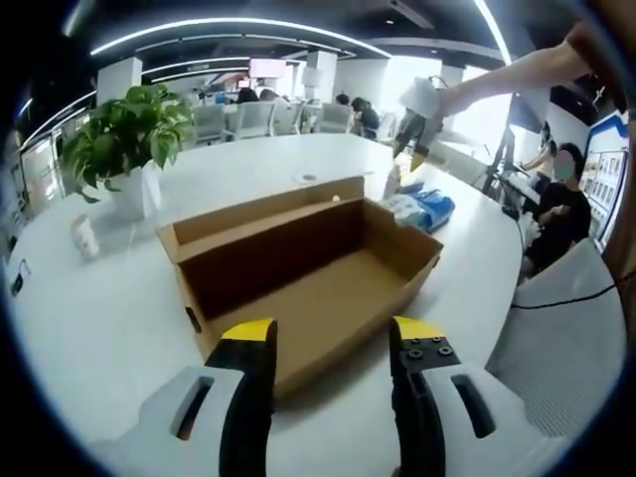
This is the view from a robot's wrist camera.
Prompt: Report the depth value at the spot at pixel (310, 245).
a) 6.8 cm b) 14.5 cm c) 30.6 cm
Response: c) 30.6 cm

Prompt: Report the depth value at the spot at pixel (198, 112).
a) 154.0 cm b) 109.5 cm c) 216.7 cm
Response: c) 216.7 cm

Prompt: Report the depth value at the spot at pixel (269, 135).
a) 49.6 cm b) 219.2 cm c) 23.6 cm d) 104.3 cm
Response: b) 219.2 cm

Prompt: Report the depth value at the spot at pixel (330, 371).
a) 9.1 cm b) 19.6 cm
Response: b) 19.6 cm

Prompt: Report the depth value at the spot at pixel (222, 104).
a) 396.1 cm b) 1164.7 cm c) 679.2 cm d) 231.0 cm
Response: d) 231.0 cm

